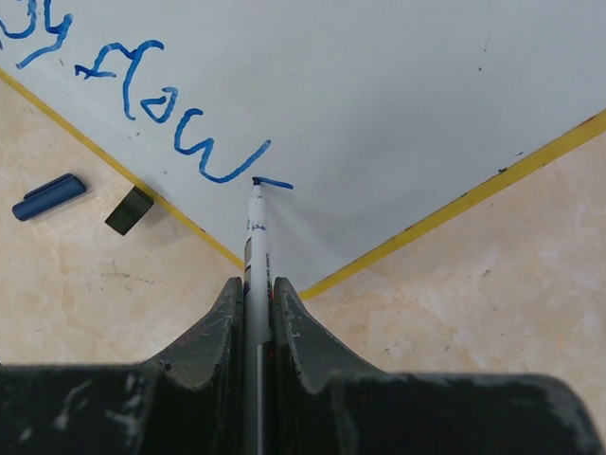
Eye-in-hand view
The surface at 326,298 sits 0.264 m from the camera.
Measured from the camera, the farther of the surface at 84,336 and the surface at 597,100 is the surface at 84,336.
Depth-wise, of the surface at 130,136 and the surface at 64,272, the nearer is the surface at 130,136.
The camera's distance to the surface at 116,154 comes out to 0.202 m.
